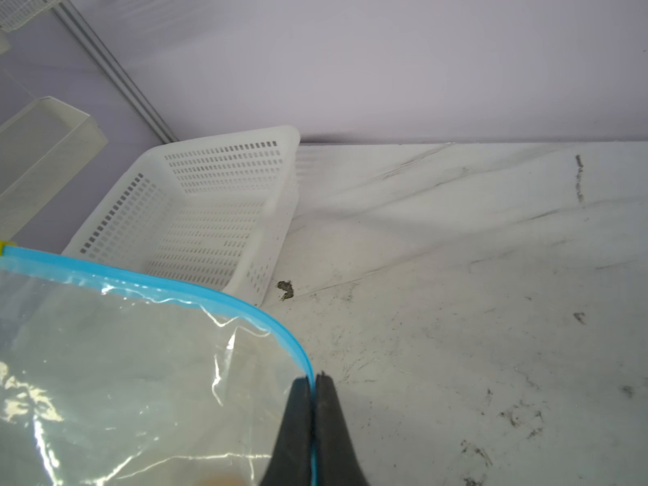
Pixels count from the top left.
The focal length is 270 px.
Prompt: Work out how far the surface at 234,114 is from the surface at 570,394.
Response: 64.5 cm

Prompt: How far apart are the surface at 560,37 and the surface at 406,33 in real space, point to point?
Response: 16.4 cm

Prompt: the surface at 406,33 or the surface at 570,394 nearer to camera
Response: the surface at 570,394

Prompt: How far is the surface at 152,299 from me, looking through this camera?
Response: 12.4 cm

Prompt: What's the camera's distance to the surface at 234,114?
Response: 57.7 cm

